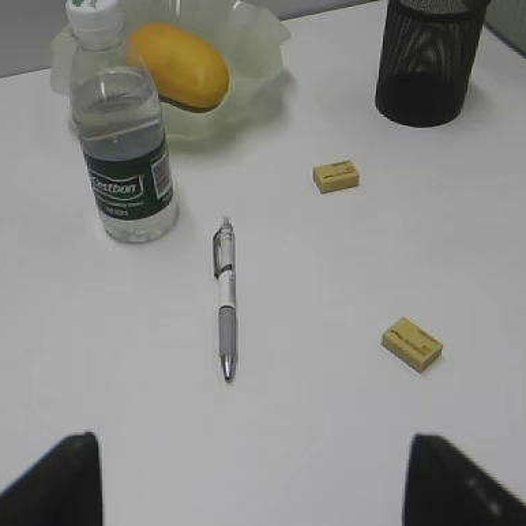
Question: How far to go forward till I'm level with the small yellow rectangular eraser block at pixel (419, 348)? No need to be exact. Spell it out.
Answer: twenty-eight centimetres

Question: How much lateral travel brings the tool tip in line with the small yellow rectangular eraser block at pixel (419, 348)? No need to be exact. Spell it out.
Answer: eleven centimetres right

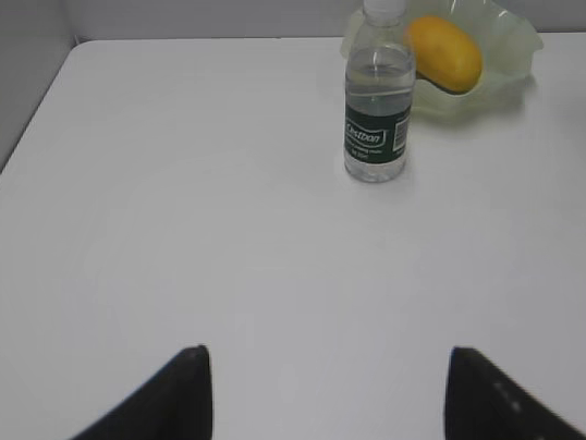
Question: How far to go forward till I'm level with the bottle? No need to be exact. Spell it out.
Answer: thirty-five centimetres

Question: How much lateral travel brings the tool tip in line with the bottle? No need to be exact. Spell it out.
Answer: five centimetres right

